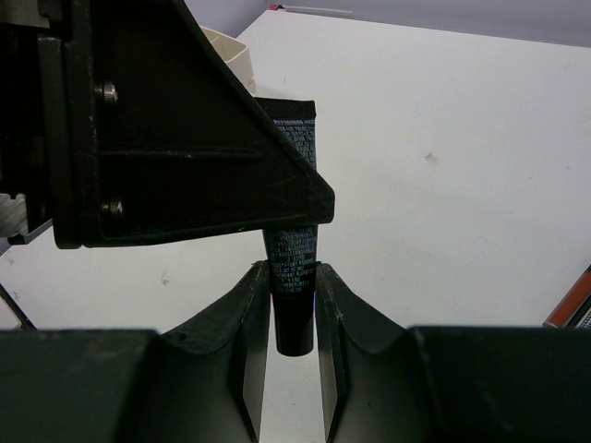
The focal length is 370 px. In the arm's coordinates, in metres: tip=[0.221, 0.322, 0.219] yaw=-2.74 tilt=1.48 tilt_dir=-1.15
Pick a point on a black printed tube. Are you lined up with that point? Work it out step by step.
Black printed tube: at (290, 246)
Where the gripper would land, going straight down: (292, 270)
Offset right in the picture ≈ 0.006 m
Offset up in the picture ≈ -0.002 m
Picture right, in the arm's axes = (cos(yaw), sin(yaw)) = (cos(-2.74), sin(-2.74)) = (-0.920, -0.391)
Picture up, in the arm's axes = (-sin(yaw), cos(yaw)) = (0.391, -0.920)
Move = offset right · picture right + offset up · picture up = 0.006 · (-0.920, -0.391) + (-0.002) · (0.391, -0.920) = (-0.006, -0.001) m
New position = tip + move = (0.221, 0.322) + (-0.006, -0.001) = (0.215, 0.321) m
Distance to move = √((-0.006)² + (-0.001)²) = 0.006 m
Lined up (within 0.02 m)? 0.006 < 0.02, so yes
